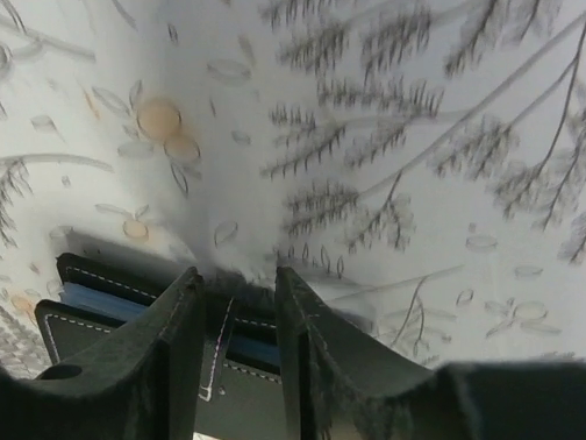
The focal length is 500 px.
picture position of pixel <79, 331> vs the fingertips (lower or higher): Lower.
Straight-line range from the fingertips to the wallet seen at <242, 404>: 5.6cm.
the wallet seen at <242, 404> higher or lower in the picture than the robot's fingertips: Lower.
